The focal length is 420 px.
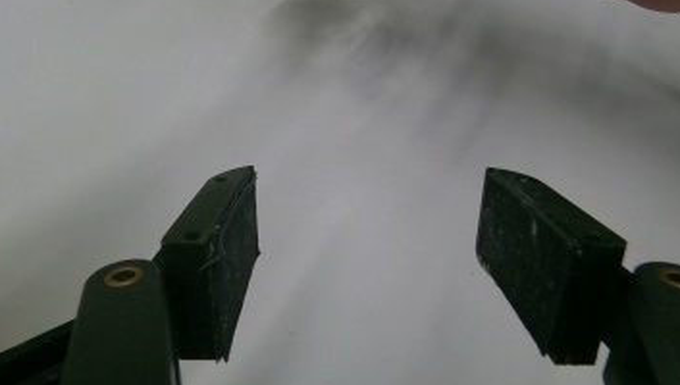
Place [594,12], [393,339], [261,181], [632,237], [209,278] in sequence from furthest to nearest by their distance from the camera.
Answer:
[594,12]
[632,237]
[261,181]
[393,339]
[209,278]

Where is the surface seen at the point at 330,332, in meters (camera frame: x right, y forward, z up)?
(-0.004, 0.174, -0.058)

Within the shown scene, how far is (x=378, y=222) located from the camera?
0.677 ft

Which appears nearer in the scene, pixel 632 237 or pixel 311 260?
pixel 311 260

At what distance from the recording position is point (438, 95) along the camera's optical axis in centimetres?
26.2

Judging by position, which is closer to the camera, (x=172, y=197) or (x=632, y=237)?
(x=172, y=197)

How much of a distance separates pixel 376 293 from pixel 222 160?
0.096 meters

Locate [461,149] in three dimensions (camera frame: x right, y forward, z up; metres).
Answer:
(0.070, 0.245, 0.025)

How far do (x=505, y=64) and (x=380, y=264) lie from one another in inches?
7.31

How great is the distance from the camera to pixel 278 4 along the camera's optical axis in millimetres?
266

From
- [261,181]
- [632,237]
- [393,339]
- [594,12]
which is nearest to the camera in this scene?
[393,339]

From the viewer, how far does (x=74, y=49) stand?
21.0 cm

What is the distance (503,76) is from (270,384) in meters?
0.243

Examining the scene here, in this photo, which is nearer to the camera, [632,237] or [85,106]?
[85,106]

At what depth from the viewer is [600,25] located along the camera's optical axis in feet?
1.146

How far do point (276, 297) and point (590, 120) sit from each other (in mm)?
245

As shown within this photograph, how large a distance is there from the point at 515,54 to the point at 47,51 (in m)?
0.292

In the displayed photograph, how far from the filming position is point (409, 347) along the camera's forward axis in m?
0.180

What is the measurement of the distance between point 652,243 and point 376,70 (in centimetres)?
19.1

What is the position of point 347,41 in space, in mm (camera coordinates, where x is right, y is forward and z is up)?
(5, 266, 96)

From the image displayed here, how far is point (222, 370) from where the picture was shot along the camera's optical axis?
6.17 inches

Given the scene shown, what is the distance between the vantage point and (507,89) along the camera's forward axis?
0.282m

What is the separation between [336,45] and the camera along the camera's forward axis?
26.1 cm
